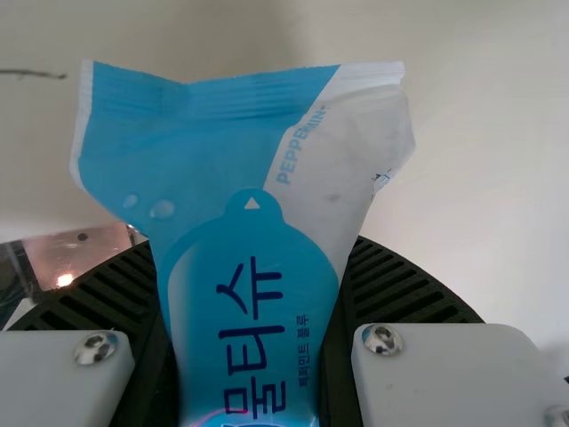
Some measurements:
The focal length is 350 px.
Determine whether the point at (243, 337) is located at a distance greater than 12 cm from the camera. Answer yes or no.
No.
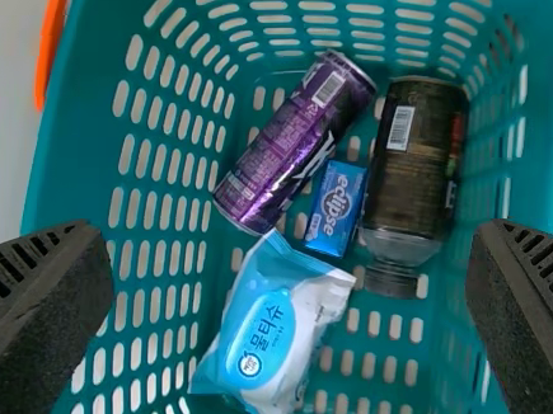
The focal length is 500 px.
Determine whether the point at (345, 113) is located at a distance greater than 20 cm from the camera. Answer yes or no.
Yes.
